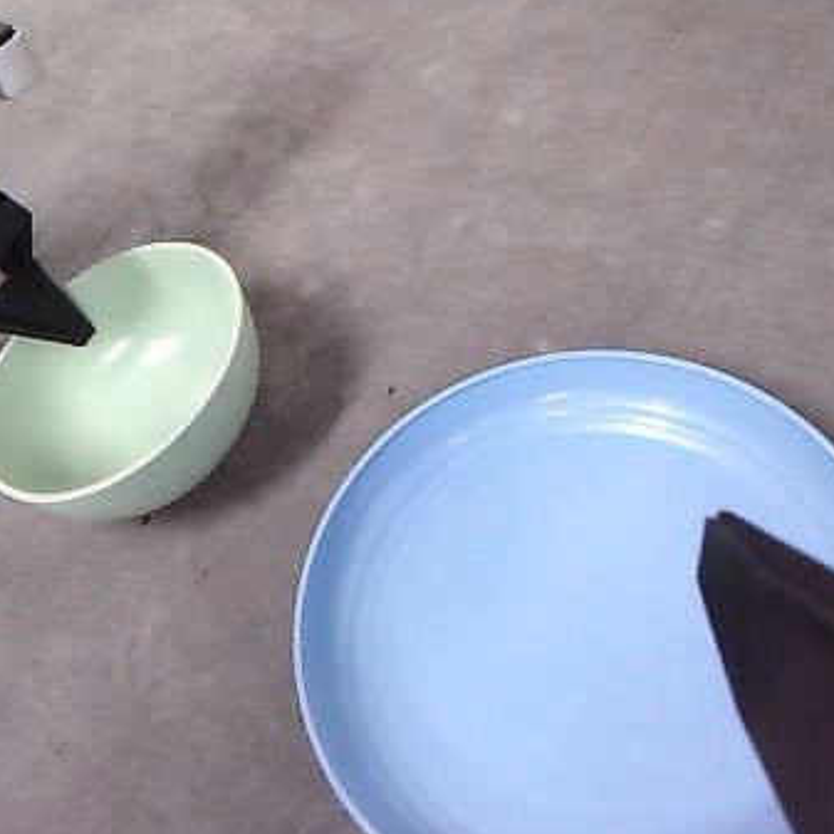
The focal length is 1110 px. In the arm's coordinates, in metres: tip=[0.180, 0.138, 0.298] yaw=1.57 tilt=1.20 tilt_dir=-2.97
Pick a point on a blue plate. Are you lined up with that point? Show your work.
Blue plate: at (592, 612)
Going straight down, the gripper lands: below the picture
Offset right in the picture ≈ -0.002 m
Offset up in the picture ≈ 0.130 m
Picture right, in the arm's axes = (cos(yaw), sin(yaw)) = (cos(1.57), sin(1.57)) = (0.001, 1.000)
Picture up, in the arm's axes = (-sin(yaw), cos(yaw)) = (-1.000, 0.001)
Move = offset right × picture right + offset up × picture up = -0.002 × (0.001, 1.000) + 0.130 × (-1.000, 0.001) = (-0.130, -0.002) m
Goal = tip + move = (0.180, 0.138) + (-0.130, -0.002) = (0.050, 0.136) m
Length of the move = √((-0.130)² + (-0.002)²) = 0.130 m
Lined up (within 0.02 m)? 0.130 ≥ 0.02, so no
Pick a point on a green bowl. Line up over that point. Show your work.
Green bowl: at (134, 399)
Going straight down, the gripper lands: below the picture
Offset right in the picture ≈ -0.188 m
Offset up in the picture ≈ 0.268 m
Picture right, in the arm's axes = (cos(yaw), sin(yaw)) = (cos(1.57), sin(1.57)) = (0.001, 1.000)
Picture up, in the arm's axes = (-sin(yaw), cos(yaw)) = (-1.000, 0.001)
Move = offset right × picture right + offset up × picture up = -0.188 × (0.001, 1.000) + 0.268 × (-1.000, 0.001) = (-0.268, -0.188) m
Goal = tip + move = (0.180, 0.138) + (-0.268, -0.188) = (-0.088, -0.050) m
Length of the move = √((-0.268)² + (-0.188)²) = 0.327 m
Already lined up (within 0.02 m)? 0.327 ≥ 0.02, so no
